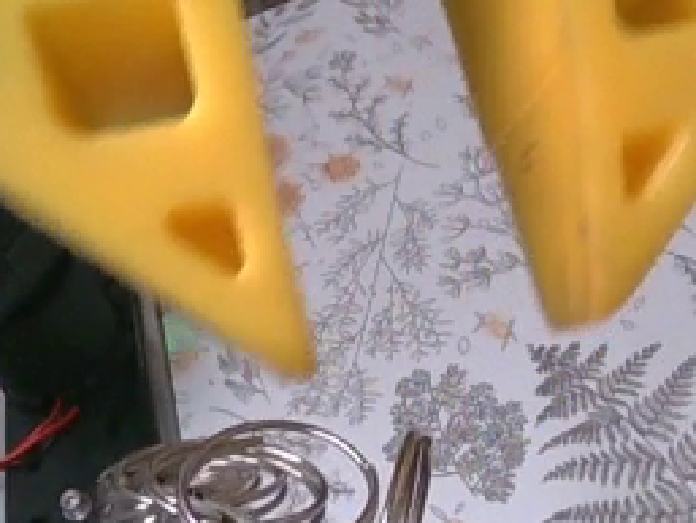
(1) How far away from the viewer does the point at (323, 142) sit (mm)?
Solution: Somewhere near 587mm.
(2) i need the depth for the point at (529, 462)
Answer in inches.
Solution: 16.5in.
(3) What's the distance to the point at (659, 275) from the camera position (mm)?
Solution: That's 459mm.
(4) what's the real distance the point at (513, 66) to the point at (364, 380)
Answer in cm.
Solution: Just about 38.1cm.
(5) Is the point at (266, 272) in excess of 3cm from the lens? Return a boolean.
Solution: True
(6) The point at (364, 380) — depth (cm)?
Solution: Maybe 47.0cm.
